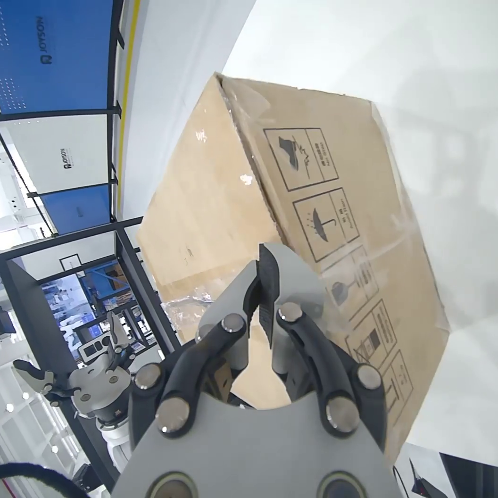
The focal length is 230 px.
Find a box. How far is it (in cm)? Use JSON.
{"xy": [313, 199], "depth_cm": 13.2}
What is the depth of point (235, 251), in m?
0.151
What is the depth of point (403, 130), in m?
0.192
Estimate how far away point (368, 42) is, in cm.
18.4
